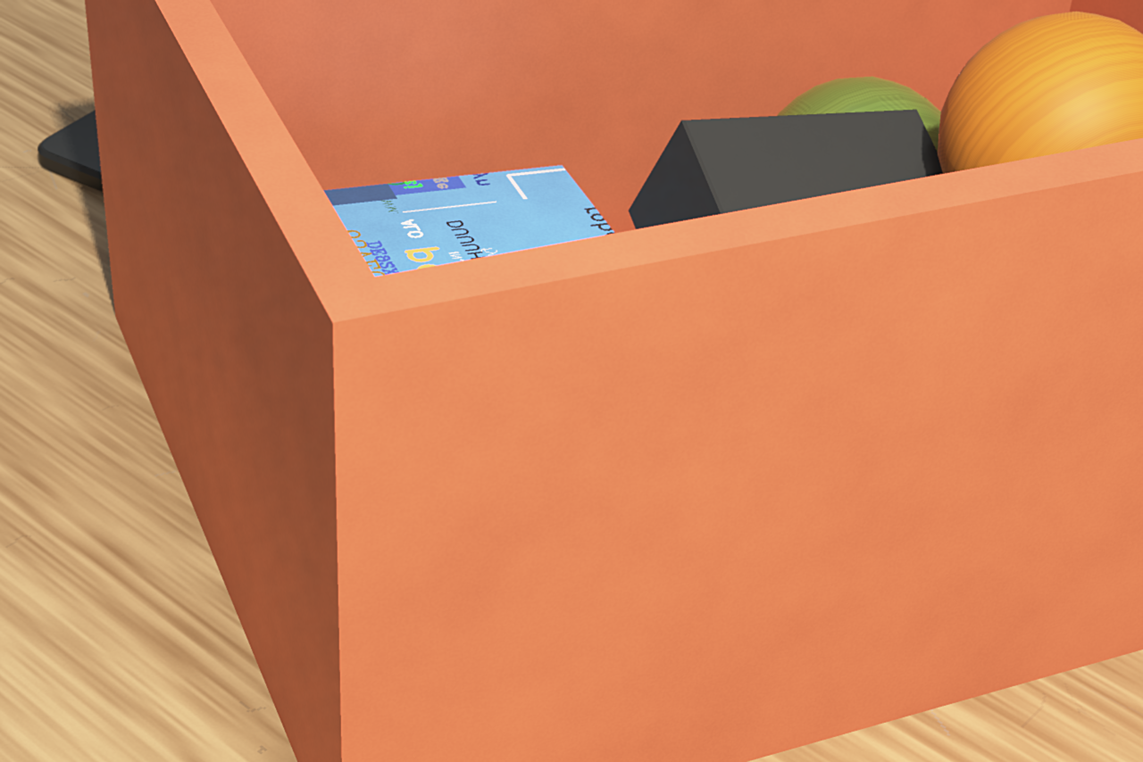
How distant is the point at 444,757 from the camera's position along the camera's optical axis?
19.81 inches

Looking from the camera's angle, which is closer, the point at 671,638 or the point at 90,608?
the point at 671,638

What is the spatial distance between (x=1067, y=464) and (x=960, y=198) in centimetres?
10.1

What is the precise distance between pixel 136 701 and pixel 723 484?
183 millimetres

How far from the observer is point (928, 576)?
1.763ft

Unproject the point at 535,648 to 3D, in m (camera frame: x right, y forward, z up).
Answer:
(-0.009, 0.493, -0.065)

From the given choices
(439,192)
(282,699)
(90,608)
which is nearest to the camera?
(282,699)

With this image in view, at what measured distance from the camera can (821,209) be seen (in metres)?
0.459

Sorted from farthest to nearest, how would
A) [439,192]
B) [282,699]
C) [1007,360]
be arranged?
[439,192], [282,699], [1007,360]

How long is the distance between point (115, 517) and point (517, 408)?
21.8 centimetres

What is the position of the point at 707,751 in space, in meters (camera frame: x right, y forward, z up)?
(0.036, 0.543, -0.099)

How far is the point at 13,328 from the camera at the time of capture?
696 mm

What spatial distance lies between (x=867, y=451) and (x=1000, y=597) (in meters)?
0.082

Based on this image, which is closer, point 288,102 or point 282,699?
point 282,699

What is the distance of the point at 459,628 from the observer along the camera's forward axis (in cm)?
47.9

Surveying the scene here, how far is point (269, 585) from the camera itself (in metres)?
0.533

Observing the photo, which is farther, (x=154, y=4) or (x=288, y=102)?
(x=288, y=102)

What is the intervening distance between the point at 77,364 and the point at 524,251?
289mm

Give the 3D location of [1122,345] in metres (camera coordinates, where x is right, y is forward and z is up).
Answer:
(0.139, 0.514, 0.009)

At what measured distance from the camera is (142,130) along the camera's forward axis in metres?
0.581

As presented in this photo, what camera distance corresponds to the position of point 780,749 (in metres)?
0.555

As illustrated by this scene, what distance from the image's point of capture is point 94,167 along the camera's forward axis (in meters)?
0.767

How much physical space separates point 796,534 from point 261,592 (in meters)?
0.145
